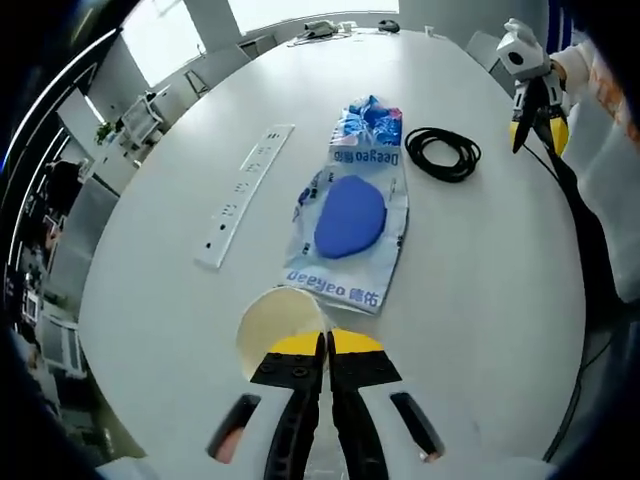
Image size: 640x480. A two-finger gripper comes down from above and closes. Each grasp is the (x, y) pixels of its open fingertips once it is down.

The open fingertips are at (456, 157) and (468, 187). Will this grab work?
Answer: No

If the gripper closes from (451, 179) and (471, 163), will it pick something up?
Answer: No

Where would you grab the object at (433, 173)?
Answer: [[447, 159], [477, 184]]

